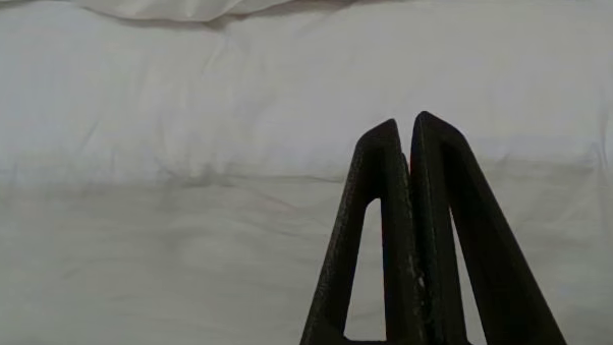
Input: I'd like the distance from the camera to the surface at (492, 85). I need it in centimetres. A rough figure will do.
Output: 41 cm, roughly.
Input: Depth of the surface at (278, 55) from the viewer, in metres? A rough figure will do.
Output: 0.43 m or so.
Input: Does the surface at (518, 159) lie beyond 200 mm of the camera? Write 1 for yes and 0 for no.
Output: 1
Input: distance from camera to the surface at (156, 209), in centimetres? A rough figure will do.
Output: 43 cm.
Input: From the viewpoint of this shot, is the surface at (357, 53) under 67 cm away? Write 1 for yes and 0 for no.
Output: 1
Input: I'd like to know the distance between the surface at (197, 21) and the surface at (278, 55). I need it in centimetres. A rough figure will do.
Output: It's about 7 cm.
